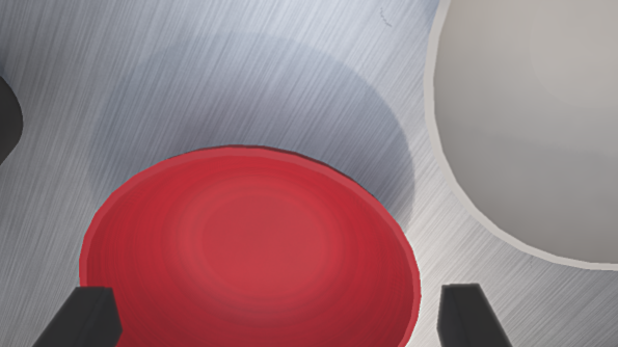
<question>If the gripper were to line up with the bowl located at x=546, y=124, would it shift left or right?
[A] left
[B] right</question>
<answer>B</answer>
<question>My fingers need to get to the surface at x=151, y=14. Left or right, up or down, forward or back, by how much each?
[A] 5.5 centimeters left / 3.8 centimeters down / 12.1 centimeters forward
[B] 5.5 centimeters right / 3.8 centimeters up / 12.1 centimeters forward
[C] 5.5 centimeters left / 3.8 centimeters up / 12.1 centimeters forward
[D] 5.5 centimeters right / 3.8 centimeters down / 12.1 centimeters forward</question>
<answer>C</answer>
<question>Say how the jaws should travel, in their own frame, to arrive at the surface at x=118, y=87.
[A] 7.3 centimeters left / 0.8 centimeters up / 12.2 centimeters forward
[B] 7.3 centimeters right / 0.8 centimeters up / 12.2 centimeters forward</question>
<answer>A</answer>
<question>How far does the arm still need to advance before the fingertips are even with the bowl located at x=252, y=267?
[A] 17.6 centimeters
[B] 11.7 centimeters</question>
<answer>B</answer>
<question>Before grasping the bowl located at x=252, y=267, does the gripper need to go left?
[A] No
[B] Yes</question>
<answer>B</answer>
